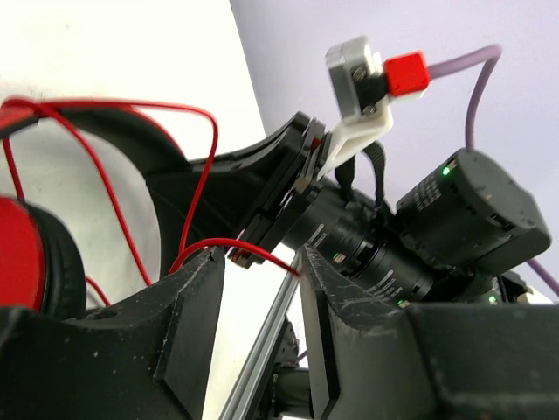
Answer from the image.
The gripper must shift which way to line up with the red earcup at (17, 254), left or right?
Left
